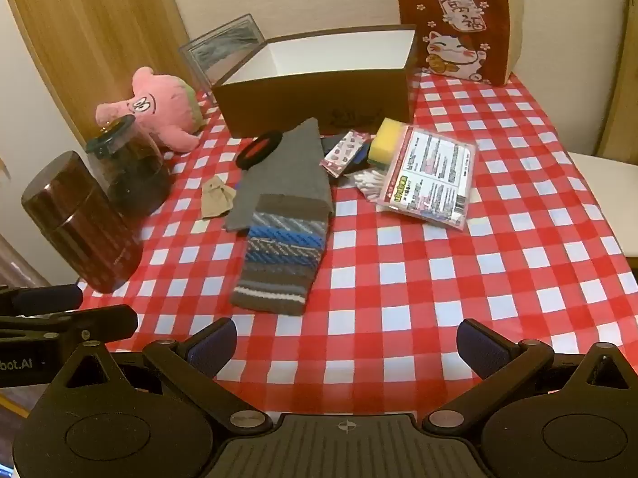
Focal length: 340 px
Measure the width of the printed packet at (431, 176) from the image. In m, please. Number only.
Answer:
0.105
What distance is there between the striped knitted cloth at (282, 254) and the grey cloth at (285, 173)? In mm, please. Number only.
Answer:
133
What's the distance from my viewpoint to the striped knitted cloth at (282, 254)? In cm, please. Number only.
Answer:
38.9
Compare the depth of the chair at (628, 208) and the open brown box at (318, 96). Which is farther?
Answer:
chair
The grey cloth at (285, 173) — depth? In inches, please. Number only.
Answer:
18.2
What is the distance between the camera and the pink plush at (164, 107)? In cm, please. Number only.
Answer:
55.6
